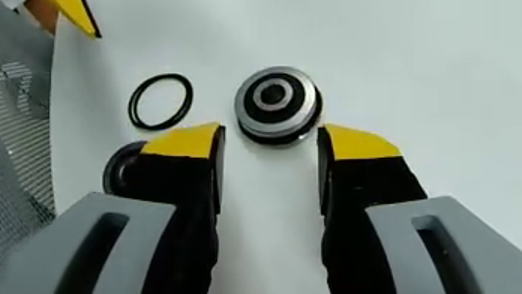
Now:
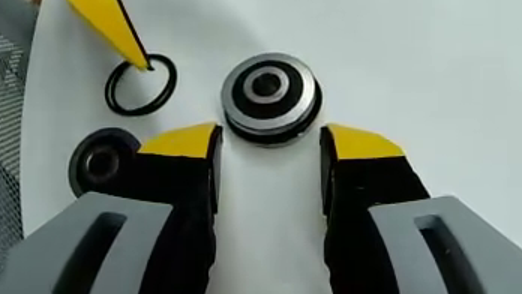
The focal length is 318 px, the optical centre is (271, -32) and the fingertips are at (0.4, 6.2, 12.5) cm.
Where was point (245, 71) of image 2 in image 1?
[254, 83]
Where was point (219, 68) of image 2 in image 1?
[231, 83]
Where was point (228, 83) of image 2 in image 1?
[240, 94]
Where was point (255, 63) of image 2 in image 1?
[263, 76]
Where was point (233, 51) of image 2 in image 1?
[240, 66]
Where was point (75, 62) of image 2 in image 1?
[97, 83]
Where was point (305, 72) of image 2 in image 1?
[306, 82]
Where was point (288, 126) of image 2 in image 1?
[292, 129]
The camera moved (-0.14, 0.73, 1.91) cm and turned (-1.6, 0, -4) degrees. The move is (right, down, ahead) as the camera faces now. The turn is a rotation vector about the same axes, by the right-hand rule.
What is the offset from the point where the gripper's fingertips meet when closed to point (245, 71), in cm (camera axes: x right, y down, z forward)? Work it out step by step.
Same point in image 1: (254, 83)
Lens distortion: small
With the camera's turn undone = (254, 83) rotated by (1.6, 0, 4) degrees = (247, 72)
Parallax in x = 247 - 245 = 2 px, too small to triangulate
Estimated depth ≈ 13.8 cm
Right of the camera = (x - centre x) * depth / focal length = (245 - 271) * 13.8 / 318 = -1.1 cm
Down from the camera = (y - centre y) * depth / focal length = (71 - (-32)) * 13.8 / 318 = 4.5 cm
Offset = (right, down, depth) - fingertips = (-1.1, 4.5, 13.8) - (0.4, 6.2, 12.5) = (-1.5, -1.7, 1.3) cm
Would the fingertips close on that exact spot? maybe
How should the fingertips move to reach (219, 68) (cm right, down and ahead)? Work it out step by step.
Same point in image 1: (231, 83)
Lens distortion: small
With the camera's turn undone = (231, 83) rotated by (1.6, 0, 4) degrees = (224, 70)
Parallax in x = 224 - 219 = 5 px, too small to triangulate
Estimated depth ≈ 16.5 cm
Right of the camera ≈ -2.8 cm
Down from the camera ≈ 5.4 cm
Offset = (right, down, depth) - fingertips = (-2.8, 5.4, 16.5) - (0.4, 6.2, 12.5) = (-3.2, -0.8, 4.0) cm
Would the fingertips close on that exact spot? no
